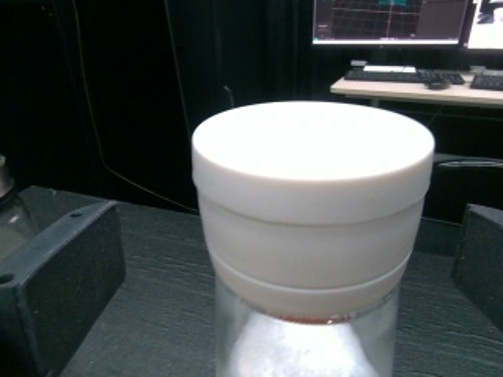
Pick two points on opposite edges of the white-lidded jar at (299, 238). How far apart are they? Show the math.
Physical size ~ 4.9 cm
Opposite edges: (205, 238), (414, 238)
Size in pixels = 414 - 205 = 209 px
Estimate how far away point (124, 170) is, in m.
1.48
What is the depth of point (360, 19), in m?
1.71
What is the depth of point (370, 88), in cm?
146.1
